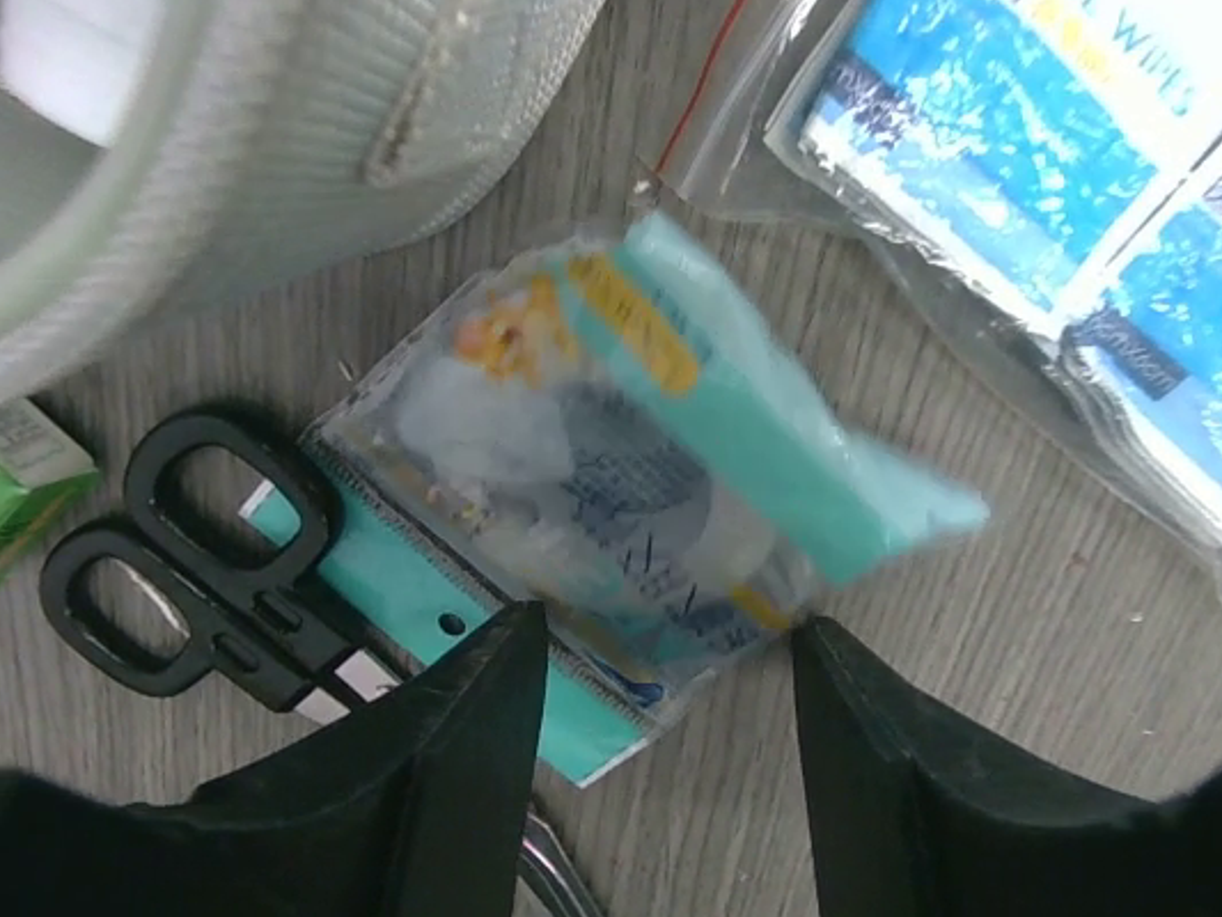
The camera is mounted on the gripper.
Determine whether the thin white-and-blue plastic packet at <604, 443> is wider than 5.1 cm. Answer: yes
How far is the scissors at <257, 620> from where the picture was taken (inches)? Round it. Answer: 6 in from the camera.
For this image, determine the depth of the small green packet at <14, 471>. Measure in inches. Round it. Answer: It's about 5 in away.
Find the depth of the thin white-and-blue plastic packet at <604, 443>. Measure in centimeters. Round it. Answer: Roughly 12 cm.
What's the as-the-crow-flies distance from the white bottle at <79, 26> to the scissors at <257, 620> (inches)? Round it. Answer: roughly 4 in
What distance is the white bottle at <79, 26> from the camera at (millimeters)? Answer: The white bottle at <79, 26> sits about 81 mm away.
